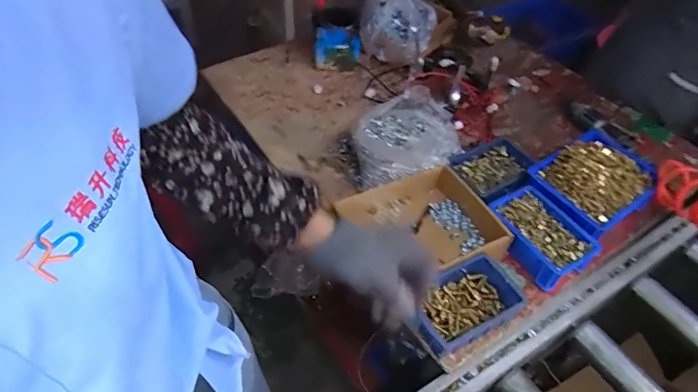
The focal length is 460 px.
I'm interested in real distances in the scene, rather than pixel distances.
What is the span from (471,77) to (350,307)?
612 mm

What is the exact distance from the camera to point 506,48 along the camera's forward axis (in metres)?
1.123

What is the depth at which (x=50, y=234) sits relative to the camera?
0.643 ft

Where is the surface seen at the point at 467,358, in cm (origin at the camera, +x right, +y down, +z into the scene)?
(15.8, 21.7, 61.8)

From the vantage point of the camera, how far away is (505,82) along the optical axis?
3.397 ft

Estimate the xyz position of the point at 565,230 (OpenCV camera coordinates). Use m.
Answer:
(0.331, 0.052, 0.708)

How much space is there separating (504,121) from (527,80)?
183mm

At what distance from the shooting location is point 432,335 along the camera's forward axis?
1.895 feet

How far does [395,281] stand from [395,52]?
0.698 m

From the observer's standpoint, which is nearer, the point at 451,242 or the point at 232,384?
the point at 232,384

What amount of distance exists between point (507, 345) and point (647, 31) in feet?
2.446

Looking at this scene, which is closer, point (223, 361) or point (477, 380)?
point (223, 361)

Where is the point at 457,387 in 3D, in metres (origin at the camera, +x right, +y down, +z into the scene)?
(0.144, 0.256, 0.617)

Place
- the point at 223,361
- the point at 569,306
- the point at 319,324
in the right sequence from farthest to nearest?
the point at 319,324 → the point at 569,306 → the point at 223,361

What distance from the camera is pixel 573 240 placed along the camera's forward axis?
0.698 m

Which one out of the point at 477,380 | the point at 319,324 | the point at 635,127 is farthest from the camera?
the point at 319,324

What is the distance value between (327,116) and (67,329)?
77.7 centimetres

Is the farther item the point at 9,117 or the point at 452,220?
the point at 452,220

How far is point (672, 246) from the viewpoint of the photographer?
31.69 inches

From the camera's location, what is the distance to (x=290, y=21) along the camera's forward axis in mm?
2147

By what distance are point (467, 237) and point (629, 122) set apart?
0.519 metres

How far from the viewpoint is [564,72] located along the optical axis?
1.098m

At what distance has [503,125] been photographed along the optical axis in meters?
0.938
